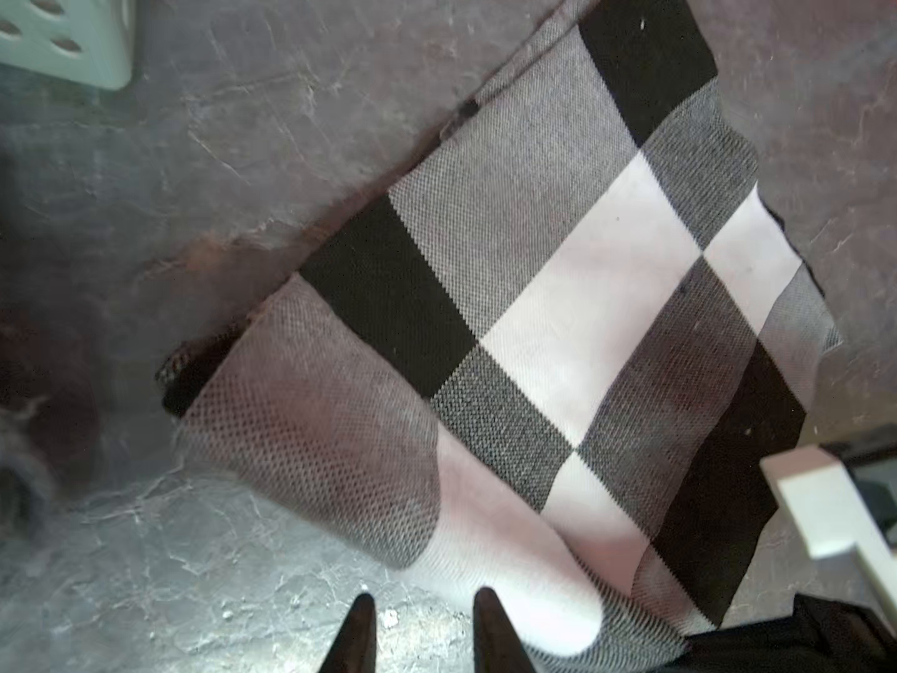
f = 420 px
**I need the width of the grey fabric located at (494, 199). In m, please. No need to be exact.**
0.08 m

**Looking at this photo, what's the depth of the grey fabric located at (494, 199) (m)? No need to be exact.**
0.22 m

